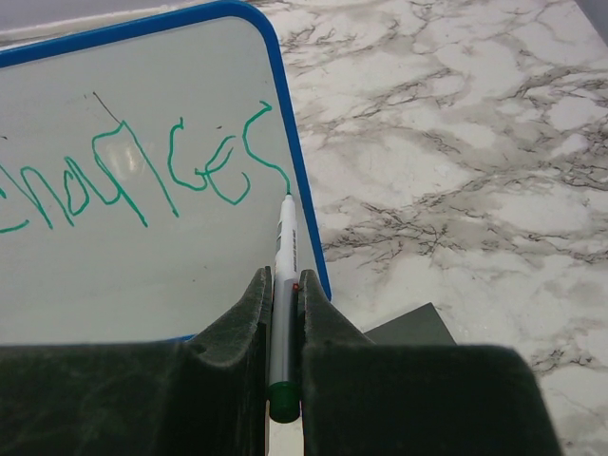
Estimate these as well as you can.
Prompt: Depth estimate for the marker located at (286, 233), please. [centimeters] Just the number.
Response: 17.4

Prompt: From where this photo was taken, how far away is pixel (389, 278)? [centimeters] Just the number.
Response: 31.3

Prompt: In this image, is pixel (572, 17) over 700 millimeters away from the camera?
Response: No.

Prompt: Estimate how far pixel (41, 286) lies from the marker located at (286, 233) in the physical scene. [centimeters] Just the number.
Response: 18.1

